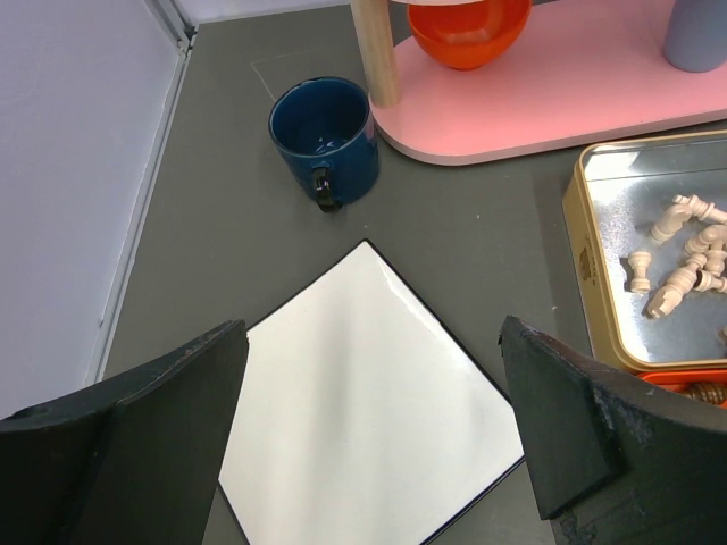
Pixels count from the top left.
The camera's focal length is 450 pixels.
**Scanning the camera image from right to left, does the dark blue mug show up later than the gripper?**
yes

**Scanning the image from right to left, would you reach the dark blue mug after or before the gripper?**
after

